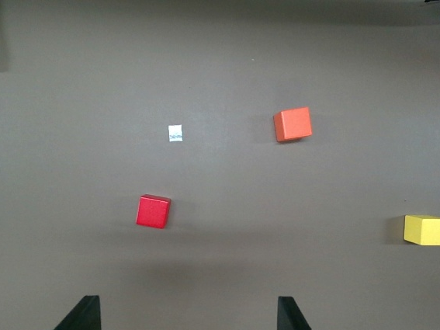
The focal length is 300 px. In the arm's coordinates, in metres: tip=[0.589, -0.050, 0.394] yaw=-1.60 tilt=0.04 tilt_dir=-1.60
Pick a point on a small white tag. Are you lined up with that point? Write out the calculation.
Small white tag: at (175, 133)
Where the gripper would land: (194, 204)
Gap right in the picture ≈ -0.032 m
Gap up in the picture ≈ 0.131 m
Picture right, in the arm's axes = (cos(yaw), sin(yaw)) = (cos(-1.60), sin(-1.60)) = (-0.029, -1.000)
Picture up, in the arm's axes = (-sin(yaw), cos(yaw)) = (1.000, -0.029)
Move = gap right × picture right + gap up × picture up = -0.032 × (-0.029, -1.000) + 0.131 × (1.000, -0.029) = (0.132, 0.028) m
Goal = tip + move = (0.589, -0.050) + (0.132, 0.028) = (0.721, -0.022) m
Length of the move = √(0.132² + 0.028²) = 0.135 m
Lined up (within 0.02 m)? 0.135 ≥ 0.02, so no
